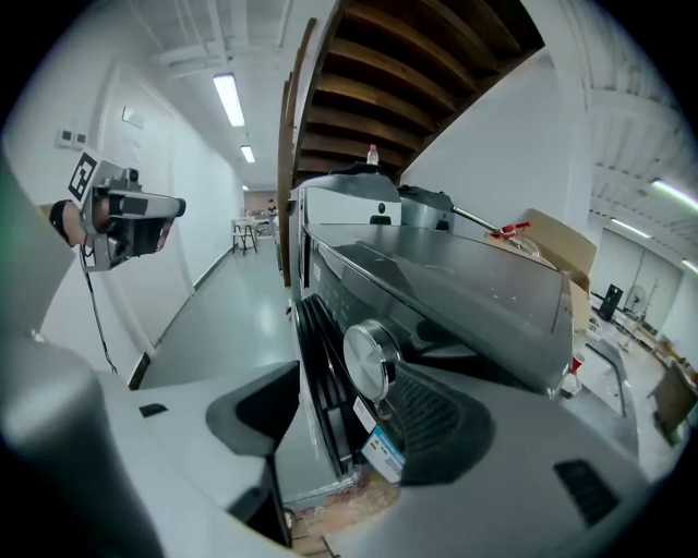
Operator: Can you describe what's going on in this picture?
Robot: A fisheye view shows a gripper reaching up to a dark, glossy appliance with a round silver knob on its front. To the left, a hand holds a device with a black-and-white square marker in a white-walled corridor. Wooden stairs rise overhead, and a larger room with ceiling lights opens up on the right.
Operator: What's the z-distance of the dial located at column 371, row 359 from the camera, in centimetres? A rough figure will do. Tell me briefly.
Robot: The depth is 11cm.
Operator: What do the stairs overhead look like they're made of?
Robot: Wood
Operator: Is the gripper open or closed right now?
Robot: Open
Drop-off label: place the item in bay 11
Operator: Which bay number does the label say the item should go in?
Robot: The label says it should go in bay 11.
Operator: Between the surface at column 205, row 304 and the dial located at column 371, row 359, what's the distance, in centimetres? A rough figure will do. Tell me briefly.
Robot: ~205cm
